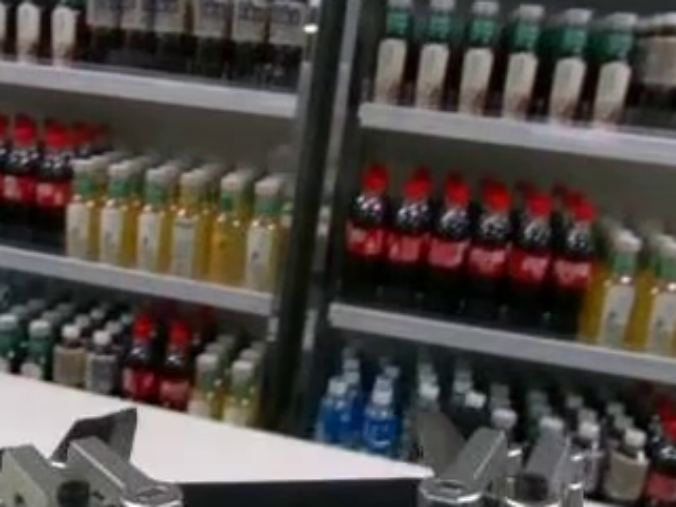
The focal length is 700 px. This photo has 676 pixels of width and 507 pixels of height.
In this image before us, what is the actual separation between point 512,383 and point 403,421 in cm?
28.1

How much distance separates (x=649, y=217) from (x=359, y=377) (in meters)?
0.682

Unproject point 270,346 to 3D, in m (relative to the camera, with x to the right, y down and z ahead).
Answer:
(-0.119, 0.160, 1.201)

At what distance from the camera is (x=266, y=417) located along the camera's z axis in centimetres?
130.3

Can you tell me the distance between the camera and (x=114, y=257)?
1304mm

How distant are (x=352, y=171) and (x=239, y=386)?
17.74 inches

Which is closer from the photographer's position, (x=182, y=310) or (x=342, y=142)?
(x=342, y=142)

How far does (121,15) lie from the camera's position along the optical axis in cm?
128.5

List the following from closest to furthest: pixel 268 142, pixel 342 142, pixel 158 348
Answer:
pixel 342 142 → pixel 158 348 → pixel 268 142

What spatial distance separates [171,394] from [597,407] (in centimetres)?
81.0

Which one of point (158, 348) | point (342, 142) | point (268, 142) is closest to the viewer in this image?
point (342, 142)

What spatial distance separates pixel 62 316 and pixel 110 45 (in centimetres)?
56.9

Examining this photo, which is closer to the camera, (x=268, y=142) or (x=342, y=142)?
(x=342, y=142)

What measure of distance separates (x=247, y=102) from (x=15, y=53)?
50.1 cm

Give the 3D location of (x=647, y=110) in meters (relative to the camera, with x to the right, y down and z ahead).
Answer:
(0.509, -0.237, 1.222)

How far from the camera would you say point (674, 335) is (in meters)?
1.223

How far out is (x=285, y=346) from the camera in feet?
4.012

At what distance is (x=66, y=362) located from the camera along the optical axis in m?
1.323

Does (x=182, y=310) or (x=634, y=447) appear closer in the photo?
(x=634, y=447)

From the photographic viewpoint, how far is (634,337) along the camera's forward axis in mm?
1230

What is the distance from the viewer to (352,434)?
1.271m

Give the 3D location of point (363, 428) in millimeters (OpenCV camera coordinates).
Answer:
(42, 316, 1269)

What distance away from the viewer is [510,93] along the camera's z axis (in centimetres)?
123.1
